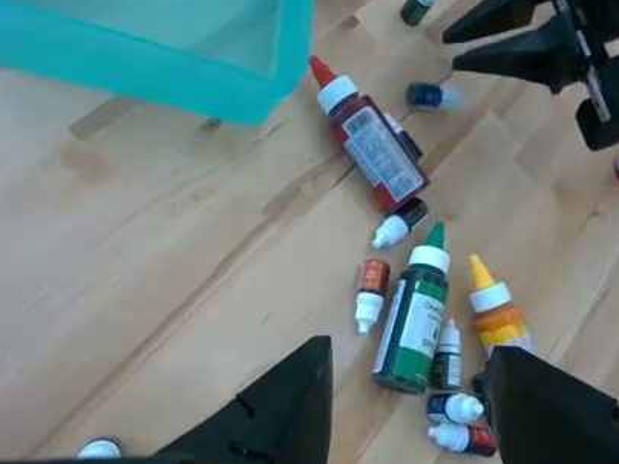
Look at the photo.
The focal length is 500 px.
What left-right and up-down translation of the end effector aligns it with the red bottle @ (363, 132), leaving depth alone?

0.015 meters left, then 0.031 meters up

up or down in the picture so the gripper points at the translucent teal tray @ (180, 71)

up

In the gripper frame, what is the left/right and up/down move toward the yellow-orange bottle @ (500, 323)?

0.079 meters right, then 0.094 meters down

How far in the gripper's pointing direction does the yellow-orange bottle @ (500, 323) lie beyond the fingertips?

0.215 meters

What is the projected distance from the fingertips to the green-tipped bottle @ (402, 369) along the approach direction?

0.168 meters

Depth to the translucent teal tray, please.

0.268 meters

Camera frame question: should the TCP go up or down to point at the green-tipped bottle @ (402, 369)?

down

